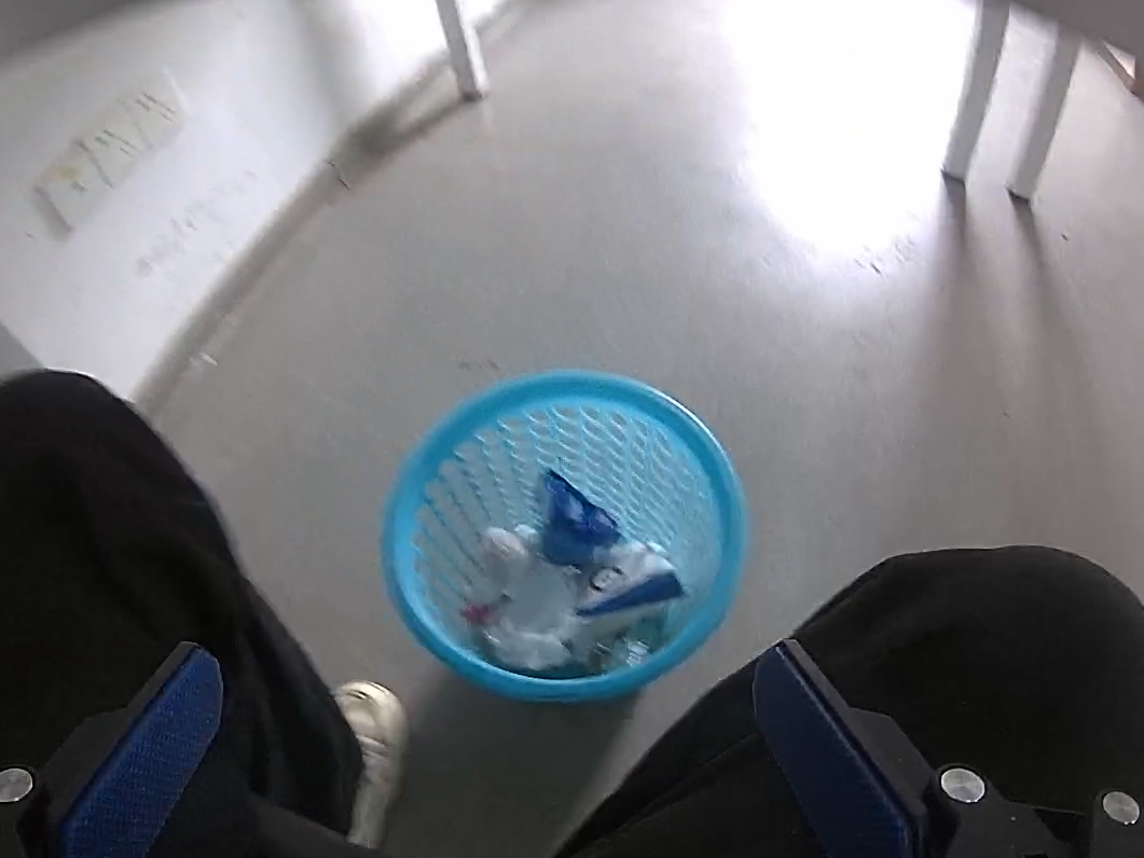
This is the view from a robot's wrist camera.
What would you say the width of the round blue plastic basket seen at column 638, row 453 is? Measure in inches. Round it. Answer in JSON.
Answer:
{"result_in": 11}
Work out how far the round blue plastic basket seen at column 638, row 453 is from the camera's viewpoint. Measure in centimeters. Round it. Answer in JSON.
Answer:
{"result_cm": 58}
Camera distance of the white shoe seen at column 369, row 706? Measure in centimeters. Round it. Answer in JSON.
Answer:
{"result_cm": 64}
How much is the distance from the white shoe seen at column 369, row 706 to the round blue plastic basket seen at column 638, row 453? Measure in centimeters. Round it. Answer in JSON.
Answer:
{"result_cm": 37}
